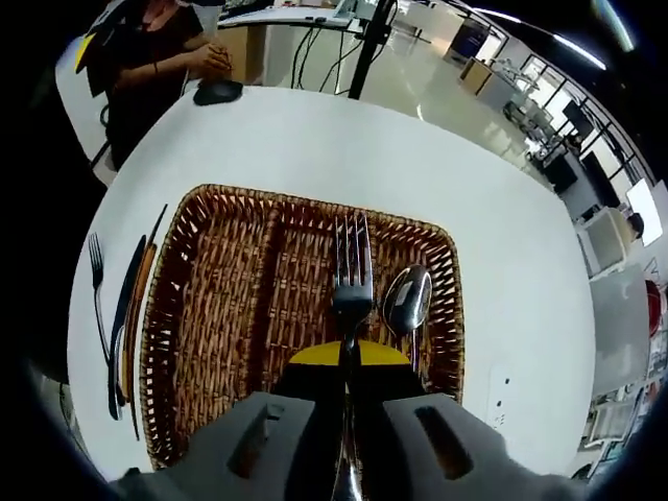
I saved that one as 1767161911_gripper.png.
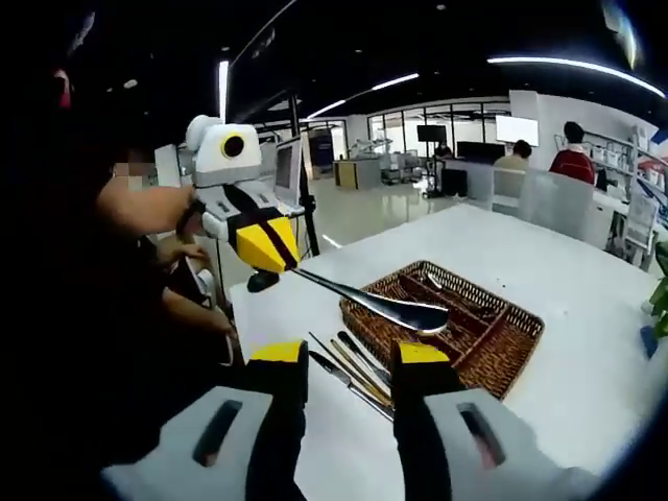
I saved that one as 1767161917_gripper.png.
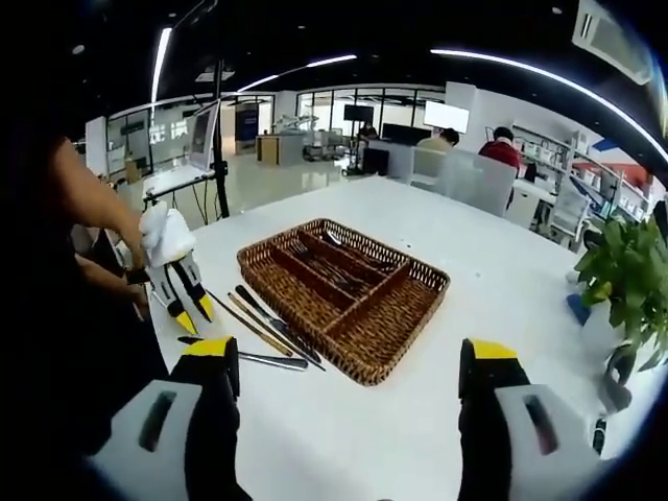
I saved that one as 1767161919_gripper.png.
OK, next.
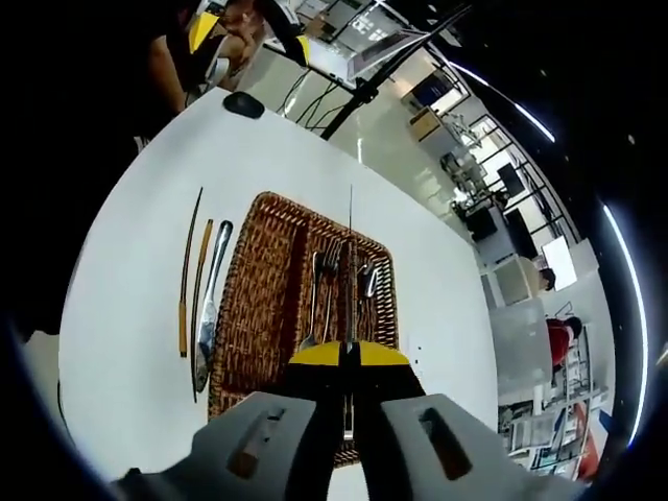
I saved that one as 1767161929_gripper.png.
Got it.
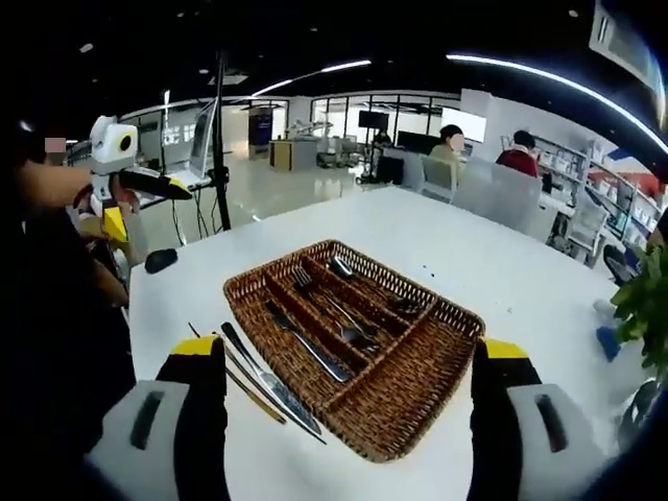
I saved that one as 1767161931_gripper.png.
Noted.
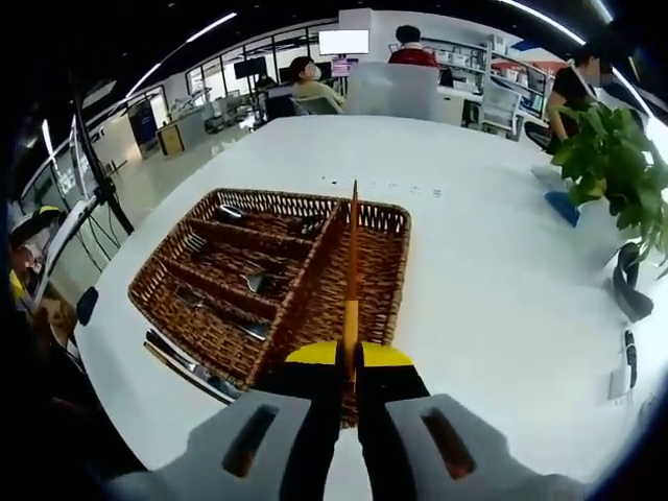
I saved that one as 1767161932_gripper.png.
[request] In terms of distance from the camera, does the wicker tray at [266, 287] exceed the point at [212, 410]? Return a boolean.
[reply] True
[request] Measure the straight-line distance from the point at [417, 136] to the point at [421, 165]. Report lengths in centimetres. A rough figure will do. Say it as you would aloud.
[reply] Twenty-three centimetres
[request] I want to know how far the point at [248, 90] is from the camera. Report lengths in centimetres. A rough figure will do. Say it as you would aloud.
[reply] Four hundred ten centimetres
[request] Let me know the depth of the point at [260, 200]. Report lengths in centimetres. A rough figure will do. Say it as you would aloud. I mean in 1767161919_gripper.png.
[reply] Three hundred seven centimetres
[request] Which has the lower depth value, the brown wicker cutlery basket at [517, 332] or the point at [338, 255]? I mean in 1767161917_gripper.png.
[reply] The brown wicker cutlery basket at [517, 332]
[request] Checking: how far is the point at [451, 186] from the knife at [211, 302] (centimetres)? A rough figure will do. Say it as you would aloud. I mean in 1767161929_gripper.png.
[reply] Five hundred forty-three centimetres
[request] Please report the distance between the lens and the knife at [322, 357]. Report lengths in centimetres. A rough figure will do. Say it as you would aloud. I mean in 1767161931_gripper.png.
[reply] Twenty-eight centimetres
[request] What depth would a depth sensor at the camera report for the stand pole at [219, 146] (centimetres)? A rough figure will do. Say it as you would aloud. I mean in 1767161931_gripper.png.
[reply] Sixty-three centimetres
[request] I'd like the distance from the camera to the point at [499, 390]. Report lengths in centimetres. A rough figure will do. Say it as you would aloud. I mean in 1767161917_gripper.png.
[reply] Twenty-two centimetres
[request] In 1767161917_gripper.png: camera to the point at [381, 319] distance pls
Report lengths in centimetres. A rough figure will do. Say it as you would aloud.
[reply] Forty-three centimetres
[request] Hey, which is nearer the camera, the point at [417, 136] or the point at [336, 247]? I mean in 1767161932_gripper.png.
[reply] The point at [336, 247]
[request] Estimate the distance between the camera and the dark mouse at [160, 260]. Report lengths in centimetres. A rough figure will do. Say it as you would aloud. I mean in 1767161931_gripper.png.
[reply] Thirty-nine centimetres
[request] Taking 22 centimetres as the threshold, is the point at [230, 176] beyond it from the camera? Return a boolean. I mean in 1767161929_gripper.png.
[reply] True
